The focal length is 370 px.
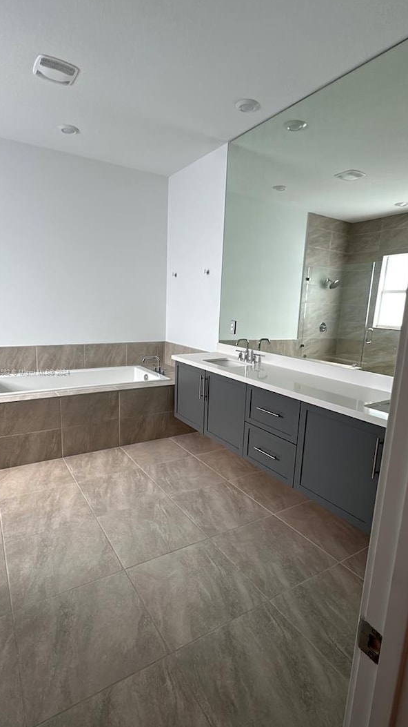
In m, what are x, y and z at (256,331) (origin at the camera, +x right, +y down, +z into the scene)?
(0.47, -0.28, 3.34)

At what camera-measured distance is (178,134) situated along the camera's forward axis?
126 inches

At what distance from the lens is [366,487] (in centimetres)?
180

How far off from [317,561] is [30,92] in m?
3.51

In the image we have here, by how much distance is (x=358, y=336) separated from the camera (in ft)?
7.96

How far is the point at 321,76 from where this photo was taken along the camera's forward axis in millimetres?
2297

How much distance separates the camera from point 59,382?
386 cm

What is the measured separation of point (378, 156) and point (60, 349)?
10.7 ft

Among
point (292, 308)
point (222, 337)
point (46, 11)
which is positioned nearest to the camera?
point (46, 11)

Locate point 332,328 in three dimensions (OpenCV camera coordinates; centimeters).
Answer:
(89, -24, 259)

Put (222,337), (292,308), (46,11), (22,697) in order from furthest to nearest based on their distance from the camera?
(222,337), (292,308), (46,11), (22,697)

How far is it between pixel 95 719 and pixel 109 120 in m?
3.58

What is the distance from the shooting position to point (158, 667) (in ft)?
4.56

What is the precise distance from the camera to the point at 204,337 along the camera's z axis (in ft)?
12.8

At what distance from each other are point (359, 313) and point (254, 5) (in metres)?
1.68

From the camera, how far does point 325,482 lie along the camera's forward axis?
2.01 metres

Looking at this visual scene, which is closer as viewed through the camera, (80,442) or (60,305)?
(80,442)

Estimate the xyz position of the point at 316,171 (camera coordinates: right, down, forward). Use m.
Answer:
(0.82, -1.39, 2.74)

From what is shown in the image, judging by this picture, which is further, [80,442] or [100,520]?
[80,442]

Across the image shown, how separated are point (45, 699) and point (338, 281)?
8.56 feet

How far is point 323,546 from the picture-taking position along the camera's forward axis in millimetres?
2141

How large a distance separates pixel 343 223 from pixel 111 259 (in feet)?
8.29
